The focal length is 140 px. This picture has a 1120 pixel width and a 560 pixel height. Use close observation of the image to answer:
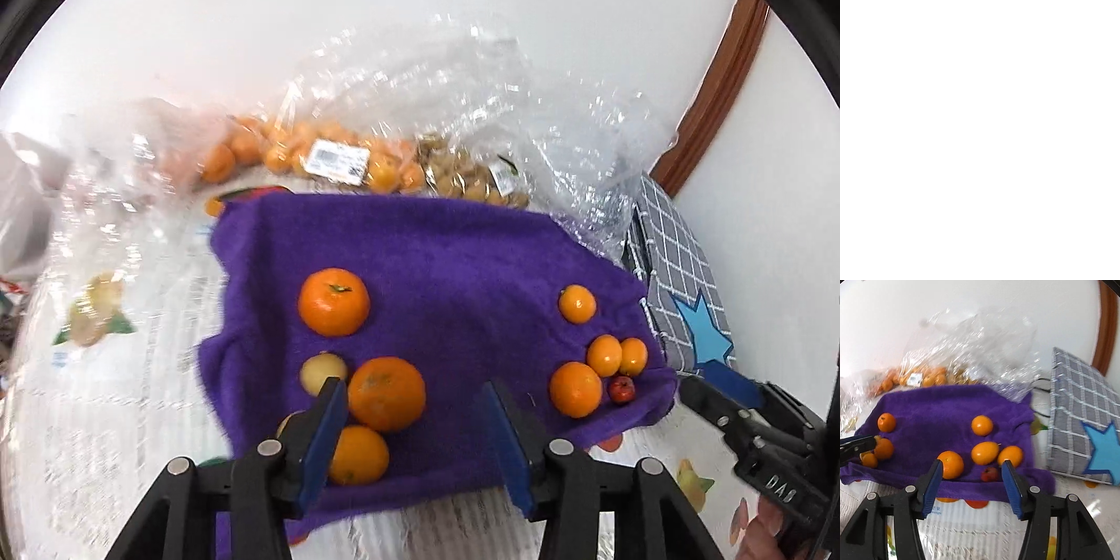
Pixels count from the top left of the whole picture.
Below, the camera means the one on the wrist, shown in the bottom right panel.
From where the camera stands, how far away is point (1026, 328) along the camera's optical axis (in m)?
0.182

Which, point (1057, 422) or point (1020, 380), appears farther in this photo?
point (1020, 380)

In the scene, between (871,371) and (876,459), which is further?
(871,371)

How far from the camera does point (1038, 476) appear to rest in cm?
14.7

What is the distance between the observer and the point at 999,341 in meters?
0.252

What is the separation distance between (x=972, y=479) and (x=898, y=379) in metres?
0.392

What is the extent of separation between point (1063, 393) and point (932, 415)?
0.271m

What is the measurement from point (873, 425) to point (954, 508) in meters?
0.251

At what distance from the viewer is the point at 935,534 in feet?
0.423

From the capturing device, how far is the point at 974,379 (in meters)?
0.321

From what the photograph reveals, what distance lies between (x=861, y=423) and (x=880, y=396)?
116 mm

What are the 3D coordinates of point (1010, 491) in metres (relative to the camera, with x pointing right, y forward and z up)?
(0.022, 0.085, -0.050)

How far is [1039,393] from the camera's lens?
1.024 ft

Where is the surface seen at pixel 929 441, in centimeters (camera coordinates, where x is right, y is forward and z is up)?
(-9.0, 23.0, -3.8)

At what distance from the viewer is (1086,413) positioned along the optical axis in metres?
0.227

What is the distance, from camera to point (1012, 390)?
251 mm

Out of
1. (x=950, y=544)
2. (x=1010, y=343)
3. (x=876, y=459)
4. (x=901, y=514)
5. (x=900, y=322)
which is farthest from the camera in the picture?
(x=900, y=322)
